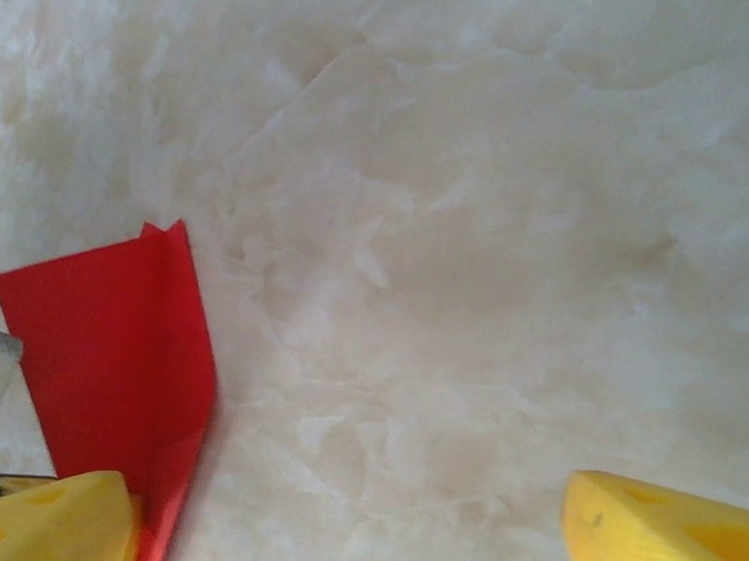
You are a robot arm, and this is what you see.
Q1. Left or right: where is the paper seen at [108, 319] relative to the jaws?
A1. Left

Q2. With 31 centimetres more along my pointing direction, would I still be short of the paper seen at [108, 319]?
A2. No

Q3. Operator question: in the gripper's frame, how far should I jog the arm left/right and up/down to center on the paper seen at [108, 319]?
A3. Left: 10.3 centimetres and down: 2.9 centimetres

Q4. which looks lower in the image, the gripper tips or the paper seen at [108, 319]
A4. The gripper tips

